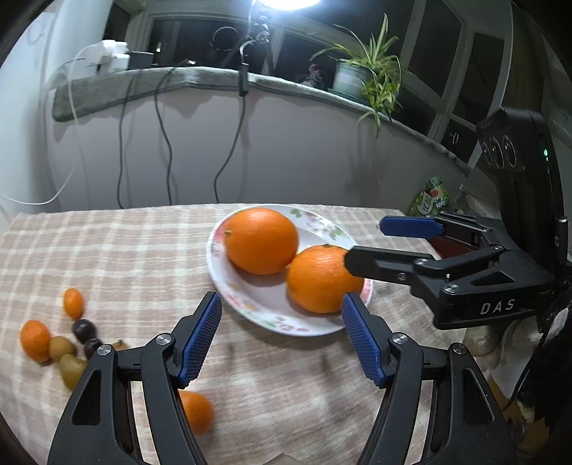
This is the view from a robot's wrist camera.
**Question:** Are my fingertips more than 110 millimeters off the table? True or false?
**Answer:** false

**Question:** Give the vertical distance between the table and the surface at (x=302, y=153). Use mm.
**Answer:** 32 millimeters

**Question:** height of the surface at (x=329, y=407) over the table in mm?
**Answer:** 0 millimeters

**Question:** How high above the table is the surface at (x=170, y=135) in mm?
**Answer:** 54 millimeters

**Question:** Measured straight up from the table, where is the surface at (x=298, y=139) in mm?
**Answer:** 64 millimeters

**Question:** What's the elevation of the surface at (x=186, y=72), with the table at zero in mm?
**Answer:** 186 millimeters

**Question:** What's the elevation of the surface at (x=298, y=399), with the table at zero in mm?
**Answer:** 0 millimeters

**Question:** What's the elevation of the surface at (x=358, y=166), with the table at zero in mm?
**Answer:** 22 millimeters

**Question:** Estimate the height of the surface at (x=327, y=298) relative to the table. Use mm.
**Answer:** 47 millimeters

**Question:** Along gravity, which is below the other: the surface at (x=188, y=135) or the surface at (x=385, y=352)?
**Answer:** the surface at (x=188, y=135)

